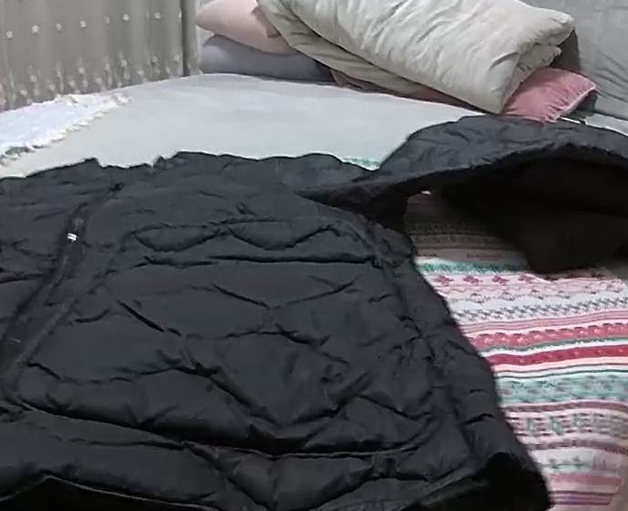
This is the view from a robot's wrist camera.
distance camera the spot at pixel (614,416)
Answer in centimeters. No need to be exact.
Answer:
Roughly 31cm from the viewpoint.
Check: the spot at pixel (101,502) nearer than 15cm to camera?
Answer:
no
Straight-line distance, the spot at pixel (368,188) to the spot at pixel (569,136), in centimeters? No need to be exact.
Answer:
Approximately 22cm.
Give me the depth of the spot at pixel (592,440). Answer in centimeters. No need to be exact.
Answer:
29cm or so.
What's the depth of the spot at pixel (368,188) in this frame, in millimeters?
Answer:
547mm, roughly.
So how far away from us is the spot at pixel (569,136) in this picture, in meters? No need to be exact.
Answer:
Around 0.55m.
